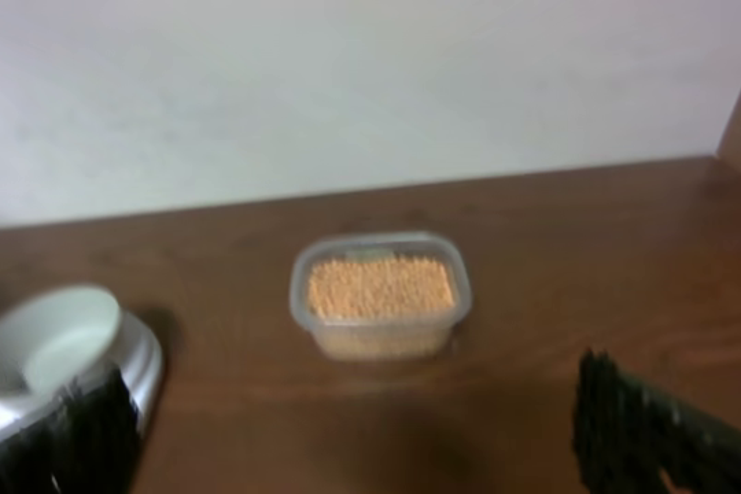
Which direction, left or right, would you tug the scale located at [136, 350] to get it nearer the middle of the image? Right.
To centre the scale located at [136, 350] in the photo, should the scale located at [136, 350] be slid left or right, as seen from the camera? Right.
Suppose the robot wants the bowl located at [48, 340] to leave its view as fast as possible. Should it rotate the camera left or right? Right.
